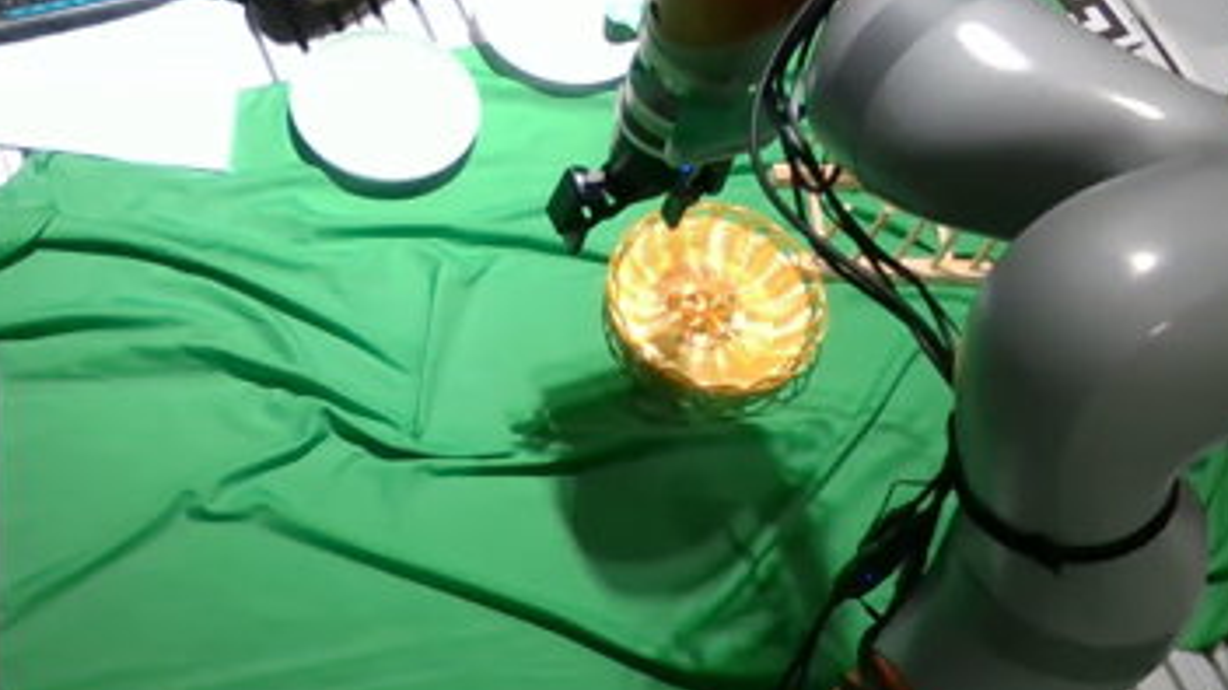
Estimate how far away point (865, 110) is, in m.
0.863
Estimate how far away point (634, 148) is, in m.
1.201
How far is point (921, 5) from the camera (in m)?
0.853
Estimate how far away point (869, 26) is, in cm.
86.9
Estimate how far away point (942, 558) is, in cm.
91.5
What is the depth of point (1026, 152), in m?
0.822
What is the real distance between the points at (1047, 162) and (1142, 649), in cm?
26.4
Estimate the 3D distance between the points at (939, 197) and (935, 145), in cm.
3.2
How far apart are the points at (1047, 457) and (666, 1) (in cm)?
44.3
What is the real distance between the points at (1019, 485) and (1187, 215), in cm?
14.6
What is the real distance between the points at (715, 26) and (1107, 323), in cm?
40.7
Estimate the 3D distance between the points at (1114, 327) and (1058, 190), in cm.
15.2
